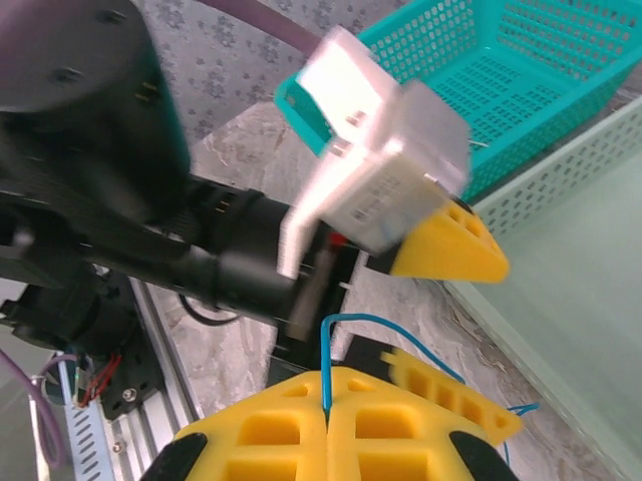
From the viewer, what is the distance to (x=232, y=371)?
0.412m

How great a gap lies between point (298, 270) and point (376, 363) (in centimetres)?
4.5

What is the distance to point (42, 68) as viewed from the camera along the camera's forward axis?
105mm

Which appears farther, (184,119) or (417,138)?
(184,119)

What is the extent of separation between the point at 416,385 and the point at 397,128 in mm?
84

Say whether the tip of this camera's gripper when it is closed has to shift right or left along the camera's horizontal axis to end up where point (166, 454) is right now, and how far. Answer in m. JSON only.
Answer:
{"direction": "left", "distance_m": 0.025}

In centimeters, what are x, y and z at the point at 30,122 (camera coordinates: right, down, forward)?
(-7.5, -3.0, 9.9)

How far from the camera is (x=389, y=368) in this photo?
12.7 centimetres

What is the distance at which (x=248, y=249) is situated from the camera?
16.0cm

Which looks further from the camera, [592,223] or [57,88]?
[592,223]

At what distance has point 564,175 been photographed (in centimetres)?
36.5

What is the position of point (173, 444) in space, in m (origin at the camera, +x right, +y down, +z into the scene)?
(-0.024, 0.032, 0.061)

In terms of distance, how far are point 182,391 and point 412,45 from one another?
1.672 ft

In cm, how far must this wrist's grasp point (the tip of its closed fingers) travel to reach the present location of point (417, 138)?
6.8

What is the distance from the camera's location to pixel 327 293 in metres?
0.156

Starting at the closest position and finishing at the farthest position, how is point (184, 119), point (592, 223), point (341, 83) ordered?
1. point (341, 83)
2. point (592, 223)
3. point (184, 119)

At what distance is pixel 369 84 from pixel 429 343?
30.2 cm

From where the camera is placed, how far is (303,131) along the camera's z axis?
1.383 feet

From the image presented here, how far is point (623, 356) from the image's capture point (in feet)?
1.039

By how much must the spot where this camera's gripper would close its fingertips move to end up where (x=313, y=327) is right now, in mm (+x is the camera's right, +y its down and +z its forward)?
(-4, -2, 57)

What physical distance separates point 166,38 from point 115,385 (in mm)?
491

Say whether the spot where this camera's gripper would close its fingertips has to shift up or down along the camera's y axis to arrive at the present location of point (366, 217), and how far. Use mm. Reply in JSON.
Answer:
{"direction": "up", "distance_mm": 43}

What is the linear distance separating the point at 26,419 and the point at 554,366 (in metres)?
0.565

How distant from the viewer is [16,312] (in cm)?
33.6

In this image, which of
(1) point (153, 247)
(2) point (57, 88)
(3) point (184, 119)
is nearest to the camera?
(2) point (57, 88)

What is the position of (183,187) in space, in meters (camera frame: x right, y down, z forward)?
(-0.053, -0.020, 0.149)
